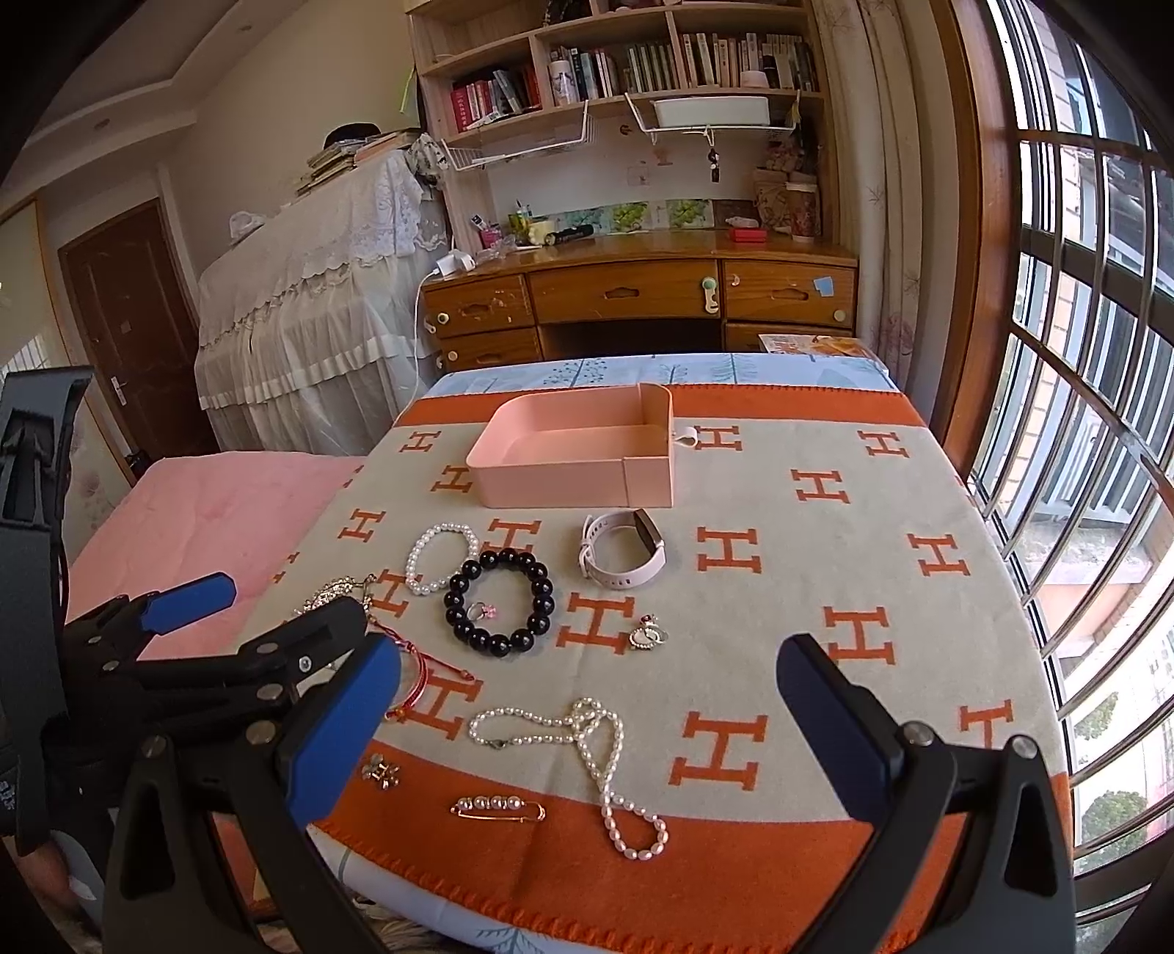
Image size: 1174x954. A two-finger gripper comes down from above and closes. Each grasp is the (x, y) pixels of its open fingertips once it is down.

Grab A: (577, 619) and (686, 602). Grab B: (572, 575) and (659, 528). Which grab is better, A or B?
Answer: B

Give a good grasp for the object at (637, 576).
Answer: [[568, 559], [674, 542]]

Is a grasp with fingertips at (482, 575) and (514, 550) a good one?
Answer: No

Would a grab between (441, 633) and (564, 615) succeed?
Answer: Yes

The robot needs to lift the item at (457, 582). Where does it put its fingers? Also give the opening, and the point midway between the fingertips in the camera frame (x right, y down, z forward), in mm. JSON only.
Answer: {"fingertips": [[445, 630], [556, 575]], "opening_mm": 90, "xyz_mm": [-62, 69, 311]}

